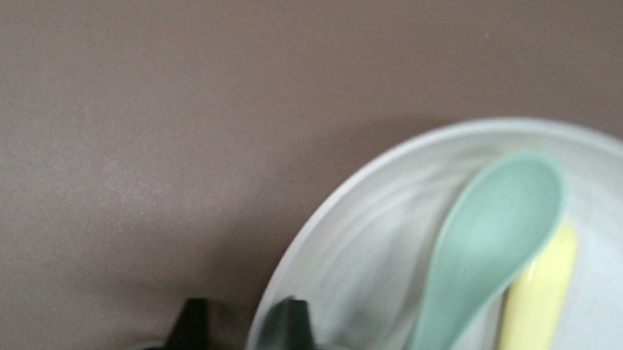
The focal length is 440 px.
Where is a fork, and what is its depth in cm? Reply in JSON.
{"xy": [531, 342], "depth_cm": 16.0}
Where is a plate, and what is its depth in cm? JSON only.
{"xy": [359, 239], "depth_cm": 16.3}
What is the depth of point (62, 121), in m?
0.17
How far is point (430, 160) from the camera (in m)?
0.16
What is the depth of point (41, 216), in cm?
16.1
